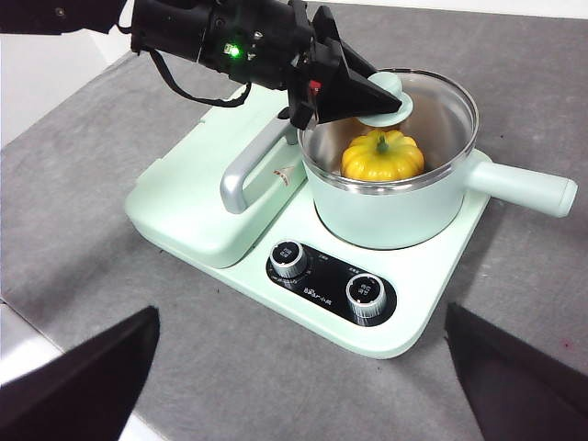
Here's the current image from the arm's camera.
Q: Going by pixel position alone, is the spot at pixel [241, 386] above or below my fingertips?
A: below
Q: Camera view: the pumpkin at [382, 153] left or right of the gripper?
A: right
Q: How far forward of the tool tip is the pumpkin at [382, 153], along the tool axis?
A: approx. 11.6 in
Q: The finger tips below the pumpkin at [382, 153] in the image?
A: yes
